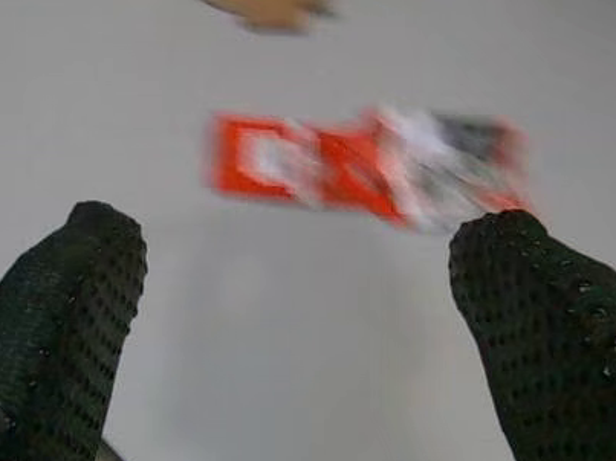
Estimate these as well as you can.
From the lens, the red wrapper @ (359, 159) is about 30.6 cm away.
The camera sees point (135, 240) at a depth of 9.7 cm.
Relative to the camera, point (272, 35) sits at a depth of 38.9 cm.
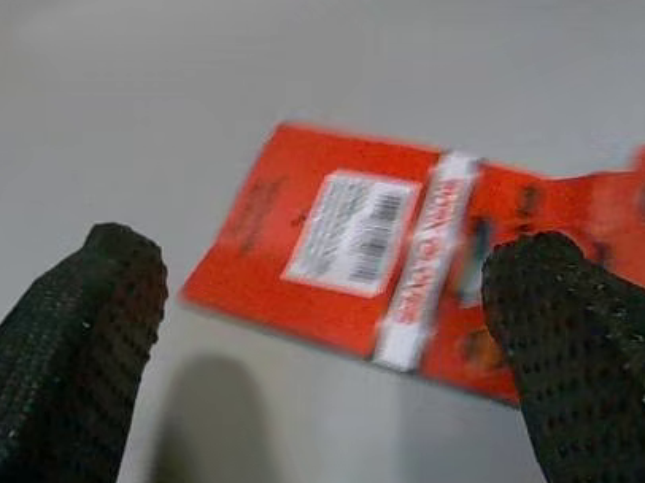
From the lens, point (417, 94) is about 17.2 cm away.
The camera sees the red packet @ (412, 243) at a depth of 13.2 cm.
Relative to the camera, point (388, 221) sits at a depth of 13.6 cm.
